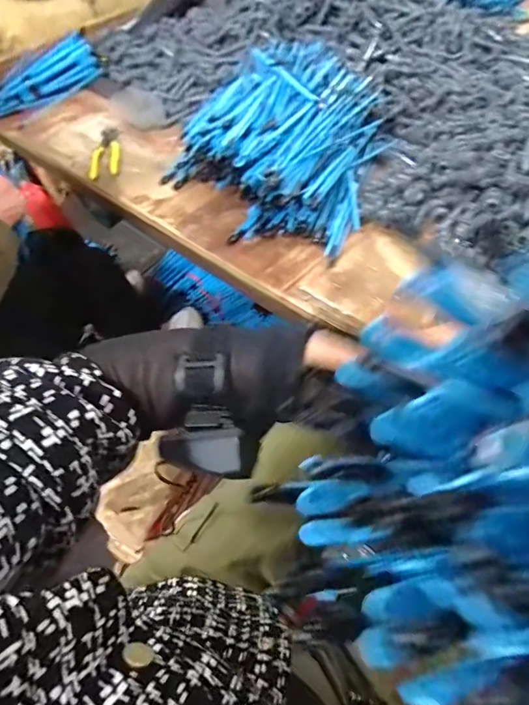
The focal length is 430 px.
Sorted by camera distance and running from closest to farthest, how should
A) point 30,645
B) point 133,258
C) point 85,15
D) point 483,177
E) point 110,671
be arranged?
point 30,645 → point 110,671 → point 483,177 → point 133,258 → point 85,15

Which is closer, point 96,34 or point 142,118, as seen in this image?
point 142,118

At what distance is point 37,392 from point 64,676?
13.8cm

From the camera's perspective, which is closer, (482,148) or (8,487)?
(8,487)

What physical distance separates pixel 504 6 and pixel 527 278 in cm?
90.1

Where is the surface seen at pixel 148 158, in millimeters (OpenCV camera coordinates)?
(-227, -382, 843)

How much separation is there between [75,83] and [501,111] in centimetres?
95.5

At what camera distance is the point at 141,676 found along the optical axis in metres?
0.202

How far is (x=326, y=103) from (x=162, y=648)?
68.6 centimetres

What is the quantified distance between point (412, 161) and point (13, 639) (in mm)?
725

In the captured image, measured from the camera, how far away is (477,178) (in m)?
0.573

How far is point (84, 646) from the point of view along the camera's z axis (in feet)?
0.631

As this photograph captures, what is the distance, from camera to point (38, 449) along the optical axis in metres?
0.225

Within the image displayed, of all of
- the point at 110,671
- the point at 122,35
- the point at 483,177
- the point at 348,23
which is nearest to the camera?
the point at 110,671

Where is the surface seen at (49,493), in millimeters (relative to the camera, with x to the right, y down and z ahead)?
(-113, 74, 225)

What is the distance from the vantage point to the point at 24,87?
40.83 inches

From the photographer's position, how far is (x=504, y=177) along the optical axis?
0.556 metres

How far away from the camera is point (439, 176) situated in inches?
24.48

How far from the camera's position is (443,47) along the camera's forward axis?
0.854 m

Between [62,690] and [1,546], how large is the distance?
66 millimetres

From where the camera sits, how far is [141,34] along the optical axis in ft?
3.535

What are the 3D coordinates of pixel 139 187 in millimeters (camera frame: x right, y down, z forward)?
(-225, -296, 772)

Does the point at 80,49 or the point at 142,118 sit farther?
the point at 80,49
